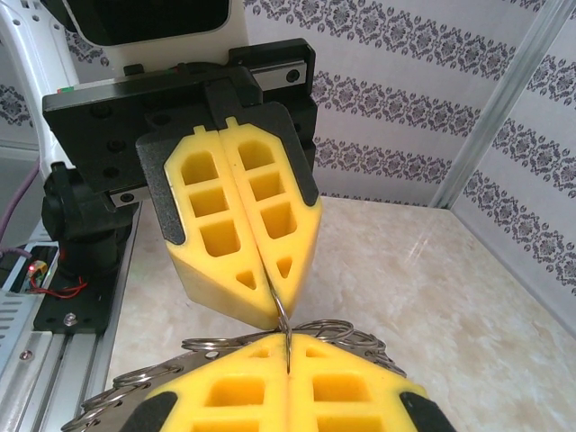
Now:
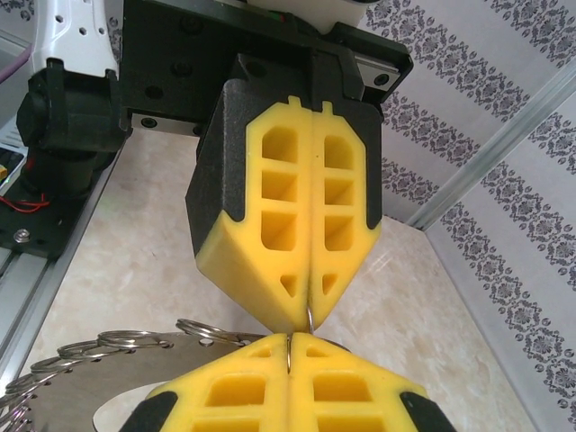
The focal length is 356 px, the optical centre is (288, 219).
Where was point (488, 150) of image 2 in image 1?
[490, 112]
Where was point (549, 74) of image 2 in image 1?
[528, 20]
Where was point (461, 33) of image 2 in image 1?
[424, 12]
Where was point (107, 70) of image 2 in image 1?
hidden
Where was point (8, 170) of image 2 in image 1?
[48, 264]
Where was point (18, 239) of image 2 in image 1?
[68, 323]
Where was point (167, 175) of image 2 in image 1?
hidden
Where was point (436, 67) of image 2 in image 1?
[410, 51]
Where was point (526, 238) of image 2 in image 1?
[553, 188]
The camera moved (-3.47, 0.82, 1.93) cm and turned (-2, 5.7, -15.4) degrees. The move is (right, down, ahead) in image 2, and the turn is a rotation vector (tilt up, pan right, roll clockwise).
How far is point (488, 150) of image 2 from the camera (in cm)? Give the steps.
Match in image 1: (490, 112)
Lens distortion: small
Without the rotation = (490, 112) rotated by (2, -5.7, 15.4) degrees = (469, 155)
Disparity in x = 469 - 488 = -19 px
Pixels from centre = 469 - 288 = 181 px
Depth = (focal length * move right - pixels from centre * move ahead) / disparity = (356 * (-3.47) - 181 * 1.93) / (-19) = (-1235.32 - 349.33) / (-19) = -1584.65 / (-19) = 83.4 cm
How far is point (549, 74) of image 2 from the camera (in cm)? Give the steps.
Match in image 1: (528, 20)
Lens distortion: small
Without the rotation = (528, 20) rotated by (2, -5.7, 15.4) degrees = (526, 81)
Disparity in x = 526 - 549 = -23 px
Pixels from centre = 526 - 288 = 238 px
Depth = (focal length * move right - pixels from centre * move ahead) / disparity = (356 * (-3.47) - 238 * 1.93) / (-23) = (-1235.32 - 459.34) / (-23) = -1694.66 / (-23) = 73.7 cm
